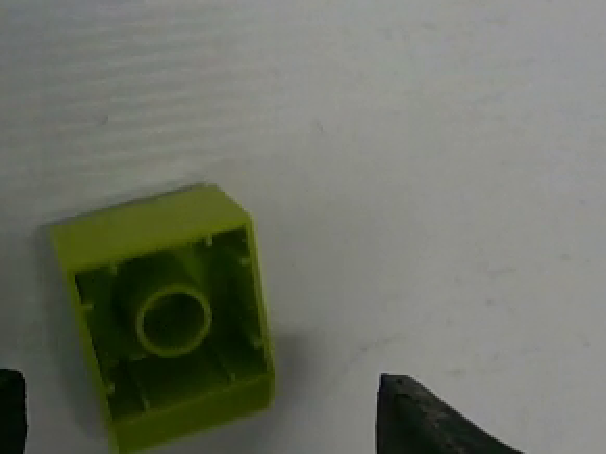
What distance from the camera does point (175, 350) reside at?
0.136 metres

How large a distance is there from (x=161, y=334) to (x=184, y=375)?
0.010m

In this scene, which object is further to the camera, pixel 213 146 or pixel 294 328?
pixel 294 328

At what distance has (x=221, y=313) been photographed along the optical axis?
0.144m

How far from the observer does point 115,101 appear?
0.141 m

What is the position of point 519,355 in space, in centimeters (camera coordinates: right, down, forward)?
(5.2, 3.1, 20.1)

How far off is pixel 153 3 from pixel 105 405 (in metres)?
0.068

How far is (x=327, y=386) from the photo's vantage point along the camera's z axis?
0.593 ft

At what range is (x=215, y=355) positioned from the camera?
0.475 ft

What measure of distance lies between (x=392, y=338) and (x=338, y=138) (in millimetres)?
49

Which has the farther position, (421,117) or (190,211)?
(421,117)

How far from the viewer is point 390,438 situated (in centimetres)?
13.3

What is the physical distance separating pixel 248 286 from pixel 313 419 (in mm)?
56

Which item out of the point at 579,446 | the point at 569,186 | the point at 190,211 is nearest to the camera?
the point at 190,211

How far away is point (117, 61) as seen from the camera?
0.457ft

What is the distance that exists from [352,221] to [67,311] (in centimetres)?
6.0

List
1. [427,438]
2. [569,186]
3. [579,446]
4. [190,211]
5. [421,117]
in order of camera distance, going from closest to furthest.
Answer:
[427,438]
[190,211]
[421,117]
[569,186]
[579,446]

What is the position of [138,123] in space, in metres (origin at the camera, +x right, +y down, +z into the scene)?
(-0.029, -0.018, 0.144)

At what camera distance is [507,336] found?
0.645ft

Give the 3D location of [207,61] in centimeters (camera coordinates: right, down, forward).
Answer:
(-1.7, -2.9, 14.6)

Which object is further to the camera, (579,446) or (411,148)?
(579,446)

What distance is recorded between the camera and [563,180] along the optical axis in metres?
0.187
